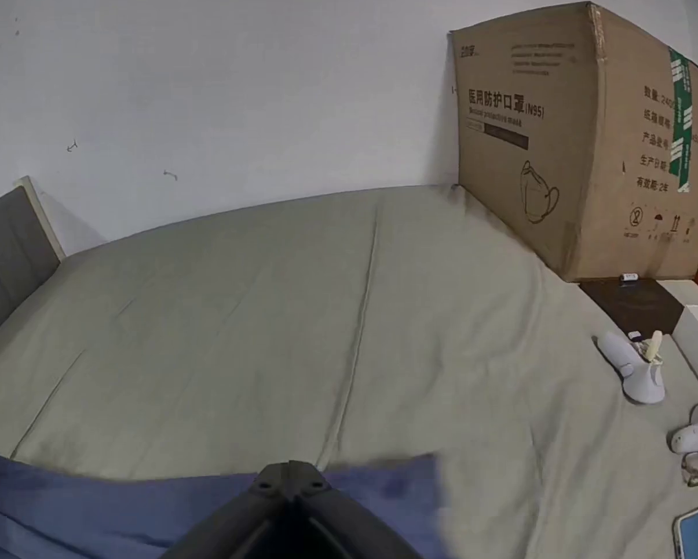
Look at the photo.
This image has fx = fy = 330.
The camera sees the surface at 342,348 at a depth of 44 cm.
The distance of the surface at 168,500 from the surface at 342,348 is about 29 cm.
Between the surface at 127,100 and the surface at 431,499, the nearer to the camera turns out to be the surface at 431,499.
